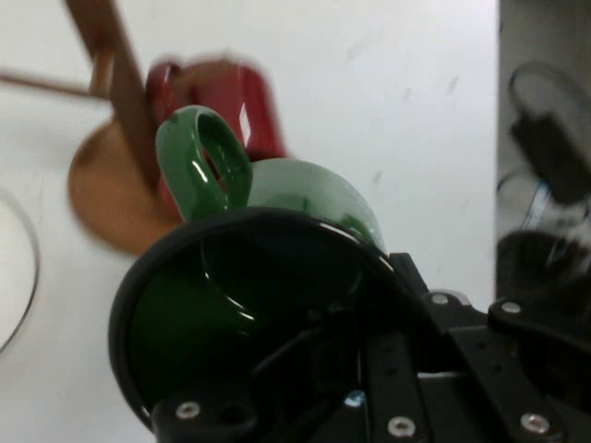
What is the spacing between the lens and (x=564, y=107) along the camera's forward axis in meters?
1.289

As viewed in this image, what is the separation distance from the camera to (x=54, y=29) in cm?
52.7

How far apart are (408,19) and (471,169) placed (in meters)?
0.173

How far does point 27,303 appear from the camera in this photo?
42.5 centimetres

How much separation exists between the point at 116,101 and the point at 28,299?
195 millimetres

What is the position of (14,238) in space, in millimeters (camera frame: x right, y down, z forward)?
(-221, 14, 443)

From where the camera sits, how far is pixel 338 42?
0.547 meters

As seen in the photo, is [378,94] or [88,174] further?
[378,94]

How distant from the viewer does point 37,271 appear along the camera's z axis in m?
0.437

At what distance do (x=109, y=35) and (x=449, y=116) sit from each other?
33.9 cm

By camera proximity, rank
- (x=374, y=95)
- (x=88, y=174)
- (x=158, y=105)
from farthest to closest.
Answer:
1. (x=374, y=95)
2. (x=88, y=174)
3. (x=158, y=105)

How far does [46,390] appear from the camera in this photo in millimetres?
406

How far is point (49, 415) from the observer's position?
40.0 centimetres

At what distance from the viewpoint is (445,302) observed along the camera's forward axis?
15.0 cm

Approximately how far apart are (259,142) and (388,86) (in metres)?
0.206

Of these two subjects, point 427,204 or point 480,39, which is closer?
point 427,204

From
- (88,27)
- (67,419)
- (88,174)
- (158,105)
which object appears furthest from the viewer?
(88,174)

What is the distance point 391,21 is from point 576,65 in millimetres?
984

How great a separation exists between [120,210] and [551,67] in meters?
1.210

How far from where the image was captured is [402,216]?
48.1 centimetres

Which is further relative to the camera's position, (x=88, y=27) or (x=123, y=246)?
(x=123, y=246)

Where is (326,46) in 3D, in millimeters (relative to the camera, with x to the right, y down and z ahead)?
(29, -169, 544)

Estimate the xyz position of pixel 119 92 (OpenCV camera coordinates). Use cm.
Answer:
(-9.8, -7.1, 31.3)
